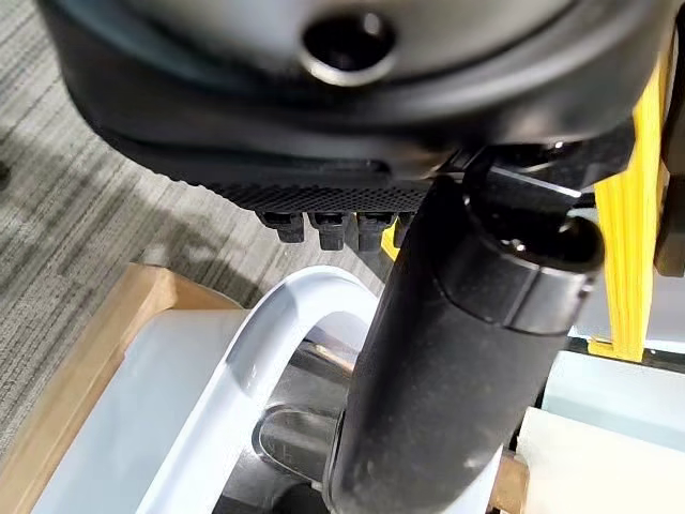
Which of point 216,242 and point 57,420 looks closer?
point 57,420

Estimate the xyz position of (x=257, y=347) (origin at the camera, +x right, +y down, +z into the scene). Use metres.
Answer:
(-0.056, 0.043, 0.180)

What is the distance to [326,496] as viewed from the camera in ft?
0.324

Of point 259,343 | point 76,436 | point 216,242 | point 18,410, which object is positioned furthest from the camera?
point 216,242

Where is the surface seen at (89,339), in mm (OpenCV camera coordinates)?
(-354, 93, 428)

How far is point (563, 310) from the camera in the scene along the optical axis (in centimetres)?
6.1

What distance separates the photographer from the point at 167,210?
0.547m

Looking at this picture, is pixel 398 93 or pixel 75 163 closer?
pixel 398 93

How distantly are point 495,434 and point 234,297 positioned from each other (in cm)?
63.4

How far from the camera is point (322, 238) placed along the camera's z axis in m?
0.192

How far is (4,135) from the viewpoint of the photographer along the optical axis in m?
0.409

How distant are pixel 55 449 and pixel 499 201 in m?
0.495

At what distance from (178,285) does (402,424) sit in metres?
0.424

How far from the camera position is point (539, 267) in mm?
57

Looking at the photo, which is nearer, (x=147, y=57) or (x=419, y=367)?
(x=147, y=57)

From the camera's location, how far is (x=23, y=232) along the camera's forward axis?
42.9 centimetres

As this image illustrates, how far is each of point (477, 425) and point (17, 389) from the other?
62.2 centimetres

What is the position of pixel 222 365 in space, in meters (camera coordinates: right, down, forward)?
(-0.077, 0.054, 0.184)

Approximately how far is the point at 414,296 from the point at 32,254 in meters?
0.584

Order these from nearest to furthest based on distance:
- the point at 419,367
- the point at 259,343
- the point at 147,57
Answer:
the point at 147,57 < the point at 419,367 < the point at 259,343

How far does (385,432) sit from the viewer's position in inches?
3.14

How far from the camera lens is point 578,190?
59 mm

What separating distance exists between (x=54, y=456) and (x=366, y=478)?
1.417 ft
